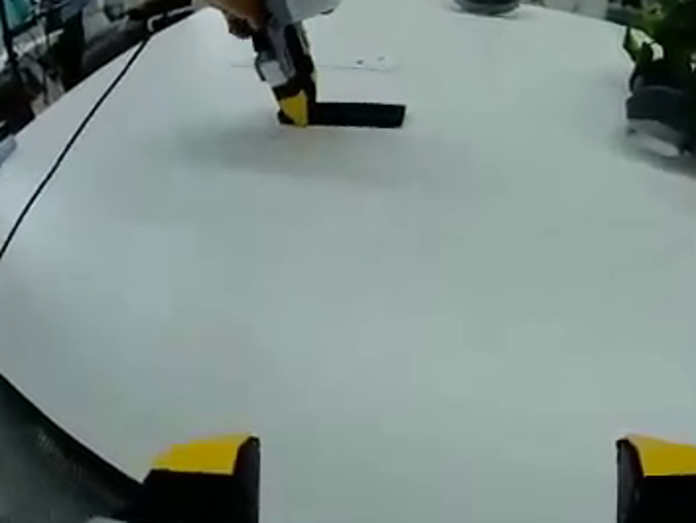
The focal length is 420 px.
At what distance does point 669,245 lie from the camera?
29.5cm

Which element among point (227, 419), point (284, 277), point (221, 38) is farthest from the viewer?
point (221, 38)

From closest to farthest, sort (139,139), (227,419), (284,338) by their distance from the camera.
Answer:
(227,419), (284,338), (139,139)

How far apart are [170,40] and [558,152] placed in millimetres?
918

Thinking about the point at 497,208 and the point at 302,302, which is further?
the point at 497,208

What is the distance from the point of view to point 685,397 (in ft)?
0.670

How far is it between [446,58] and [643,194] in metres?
0.385

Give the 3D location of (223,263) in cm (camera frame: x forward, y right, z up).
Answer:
(33.5, -10.4, -0.2)

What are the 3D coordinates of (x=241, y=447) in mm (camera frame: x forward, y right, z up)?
(100, -30, -48)

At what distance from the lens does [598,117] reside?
0.449 m

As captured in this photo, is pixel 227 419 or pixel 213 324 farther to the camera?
pixel 213 324

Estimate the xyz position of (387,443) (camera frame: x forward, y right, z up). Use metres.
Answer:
(0.226, 0.019, -0.105)

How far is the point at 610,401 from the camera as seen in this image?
217 mm

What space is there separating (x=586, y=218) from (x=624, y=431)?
0.201 meters

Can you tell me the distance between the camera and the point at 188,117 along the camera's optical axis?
53.1 cm

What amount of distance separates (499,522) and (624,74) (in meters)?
0.722

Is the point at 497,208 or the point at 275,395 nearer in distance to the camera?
the point at 275,395

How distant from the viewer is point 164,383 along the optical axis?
0.265 meters

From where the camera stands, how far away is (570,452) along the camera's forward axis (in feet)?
0.660

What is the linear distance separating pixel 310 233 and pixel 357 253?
0.156ft

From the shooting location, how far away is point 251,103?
1.741ft

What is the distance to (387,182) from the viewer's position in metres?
0.384

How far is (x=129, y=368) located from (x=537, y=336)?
0.297 m
